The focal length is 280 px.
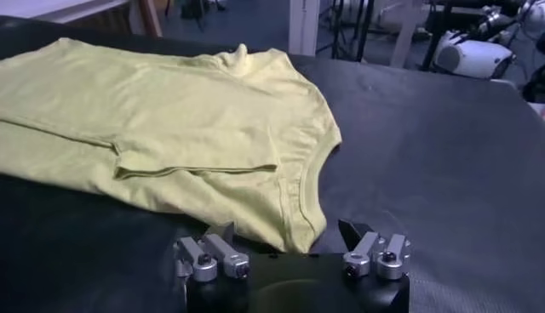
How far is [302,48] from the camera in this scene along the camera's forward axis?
1163 mm

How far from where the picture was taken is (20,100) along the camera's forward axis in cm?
40.8

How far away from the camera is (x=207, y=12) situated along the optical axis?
12.123 ft

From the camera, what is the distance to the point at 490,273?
231 millimetres

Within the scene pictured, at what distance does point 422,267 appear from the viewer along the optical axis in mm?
233

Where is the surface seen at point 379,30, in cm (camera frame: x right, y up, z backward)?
(116.9, 145.5, -307.9)

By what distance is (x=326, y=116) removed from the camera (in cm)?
39.3

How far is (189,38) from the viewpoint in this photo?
117.54 inches

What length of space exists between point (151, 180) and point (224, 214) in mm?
93

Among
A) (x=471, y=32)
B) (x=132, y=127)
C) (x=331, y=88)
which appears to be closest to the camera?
(x=132, y=127)

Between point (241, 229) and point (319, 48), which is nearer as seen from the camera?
point (241, 229)

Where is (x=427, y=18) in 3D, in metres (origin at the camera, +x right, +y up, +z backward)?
(1.801, 1.683, -3.256)

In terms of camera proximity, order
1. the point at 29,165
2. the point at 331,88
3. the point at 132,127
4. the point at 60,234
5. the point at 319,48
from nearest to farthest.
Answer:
the point at 60,234 < the point at 29,165 < the point at 132,127 < the point at 331,88 < the point at 319,48

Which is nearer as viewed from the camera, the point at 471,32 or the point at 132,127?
the point at 132,127

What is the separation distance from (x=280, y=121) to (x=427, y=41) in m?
3.42

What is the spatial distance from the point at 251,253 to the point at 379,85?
1.214 feet

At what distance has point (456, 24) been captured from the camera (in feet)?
10.18

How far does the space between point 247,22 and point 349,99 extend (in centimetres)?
342.7

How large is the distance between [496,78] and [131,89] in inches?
114.44

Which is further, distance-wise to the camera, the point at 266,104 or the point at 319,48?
the point at 319,48

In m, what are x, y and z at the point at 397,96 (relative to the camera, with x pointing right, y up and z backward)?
(0.199, 0.105, -0.449)

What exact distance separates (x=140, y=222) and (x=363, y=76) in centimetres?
42.5

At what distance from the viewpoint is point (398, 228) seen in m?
0.26
